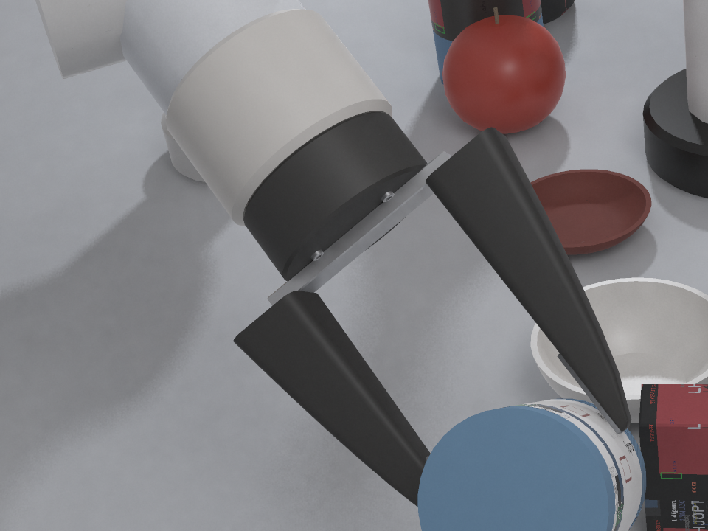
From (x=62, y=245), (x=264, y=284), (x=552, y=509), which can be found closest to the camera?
(x=552, y=509)

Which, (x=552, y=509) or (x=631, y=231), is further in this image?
(x=631, y=231)

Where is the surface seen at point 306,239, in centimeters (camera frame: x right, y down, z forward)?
(-1.7, -0.9, 48.8)

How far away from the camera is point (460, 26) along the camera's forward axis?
0.93 metres

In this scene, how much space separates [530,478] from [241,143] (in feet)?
0.53

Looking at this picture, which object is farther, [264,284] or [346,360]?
[264,284]

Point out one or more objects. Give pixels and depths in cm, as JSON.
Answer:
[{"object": "bottle", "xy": [533, 472], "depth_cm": 41.7}]

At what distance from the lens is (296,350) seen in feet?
1.66

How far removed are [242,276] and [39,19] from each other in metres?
0.50

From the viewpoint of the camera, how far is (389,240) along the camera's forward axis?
2.690 ft

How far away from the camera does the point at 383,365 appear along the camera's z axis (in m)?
0.72

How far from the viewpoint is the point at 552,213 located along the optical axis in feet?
2.65

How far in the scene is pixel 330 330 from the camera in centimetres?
51.1

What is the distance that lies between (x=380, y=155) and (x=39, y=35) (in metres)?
0.76

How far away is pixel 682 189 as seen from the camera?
80.3 centimetres

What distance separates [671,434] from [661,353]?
140 millimetres

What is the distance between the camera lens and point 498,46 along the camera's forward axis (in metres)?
0.86

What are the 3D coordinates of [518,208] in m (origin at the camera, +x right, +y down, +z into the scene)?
(0.057, -0.020, 0.483)
